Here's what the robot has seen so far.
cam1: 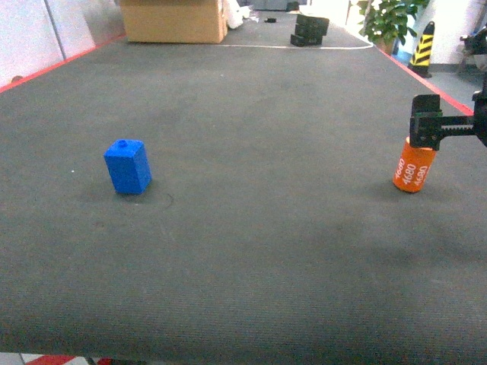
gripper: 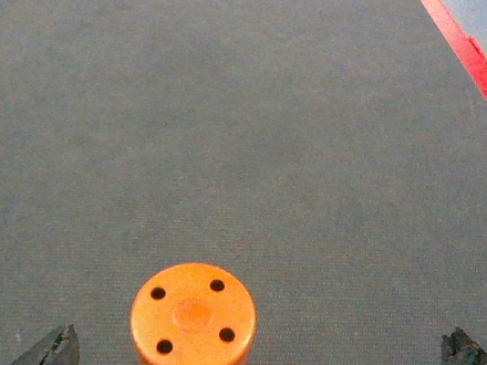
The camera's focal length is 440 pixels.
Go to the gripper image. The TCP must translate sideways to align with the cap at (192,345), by 1.7 cm left.
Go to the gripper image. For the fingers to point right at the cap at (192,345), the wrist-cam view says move down.
